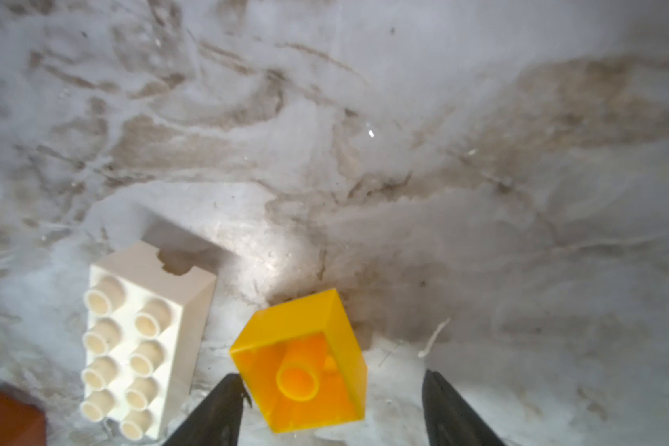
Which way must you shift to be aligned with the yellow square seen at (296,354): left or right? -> Aligning the TCP with the yellow square seen at (296,354) requires a shift to the left.
